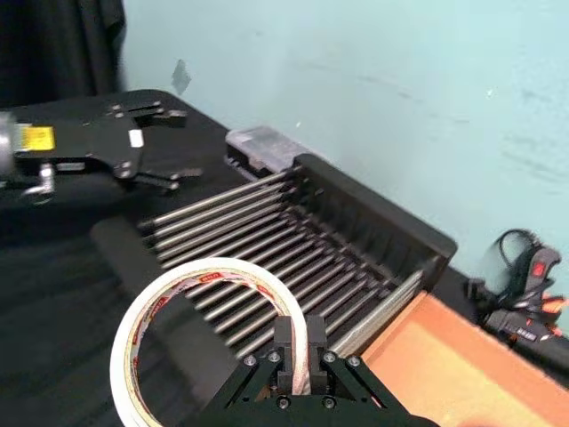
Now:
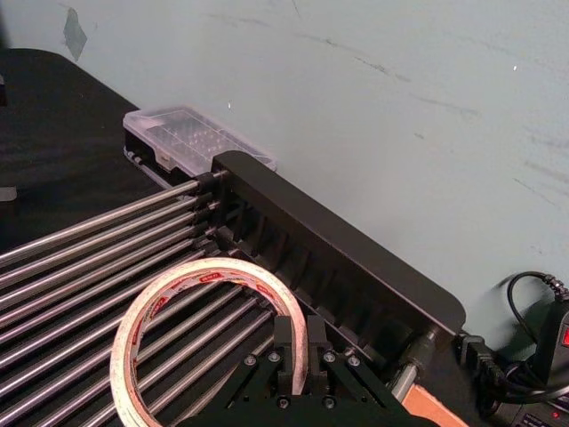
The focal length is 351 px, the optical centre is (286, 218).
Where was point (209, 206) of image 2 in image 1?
[290, 190]
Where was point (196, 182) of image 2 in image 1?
[283, 173]
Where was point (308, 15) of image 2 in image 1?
[355, 61]
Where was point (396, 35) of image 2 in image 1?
[414, 73]
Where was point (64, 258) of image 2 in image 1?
[213, 215]
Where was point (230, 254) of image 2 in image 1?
[303, 223]
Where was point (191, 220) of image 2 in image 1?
[279, 198]
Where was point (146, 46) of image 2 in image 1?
[236, 84]
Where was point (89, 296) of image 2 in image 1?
[220, 243]
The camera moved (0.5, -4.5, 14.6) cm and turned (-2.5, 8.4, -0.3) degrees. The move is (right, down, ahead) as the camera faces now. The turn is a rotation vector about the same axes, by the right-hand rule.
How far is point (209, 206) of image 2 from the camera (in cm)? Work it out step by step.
In image 1: (290, 190)
Lens distortion: small
Corrected for the turn = (290, 190) rotated by (2.5, -8.4, 0.3) degrees = (238, 174)
Shift in y = 174 − 206 = -32 px
Pixels from centre = 174 − 218 = -44 px
Depth = (focal length × move down − pixels from centre × move ahead) / shift = (351 × (-4.5) − (-44) × 14.6) / (-32) = (-1579.5 − (-642.4)) / (-32) = -937.1 / (-32) = 29.3 cm
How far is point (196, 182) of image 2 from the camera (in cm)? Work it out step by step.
In image 1: (283, 173)
Lens distortion: small
Corrected for the turn = (283, 173) rotated by (2.5, -8.4, 0.3) degrees = (231, 157)
Shift in x = 231 − 196 = 35 px
Pixels from centre = 231 − 286 = -55 px
Depth = (focal length × move right − pixels from centre × move ahead) / shift = (351 × 0.5 − (-55) × 14.6) / 35 = (175.5 − (-803)) / 35 = 978.5 / 35 = 28.0 cm
